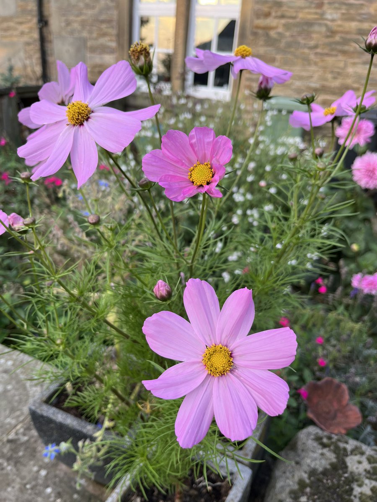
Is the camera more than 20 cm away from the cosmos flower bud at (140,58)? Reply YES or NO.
YES
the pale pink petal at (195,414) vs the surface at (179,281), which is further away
surface at (179,281)
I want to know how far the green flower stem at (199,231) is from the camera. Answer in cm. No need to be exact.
29
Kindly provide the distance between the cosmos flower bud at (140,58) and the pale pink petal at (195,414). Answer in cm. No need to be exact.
21
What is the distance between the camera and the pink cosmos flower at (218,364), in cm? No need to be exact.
25
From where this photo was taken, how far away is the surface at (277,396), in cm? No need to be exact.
24
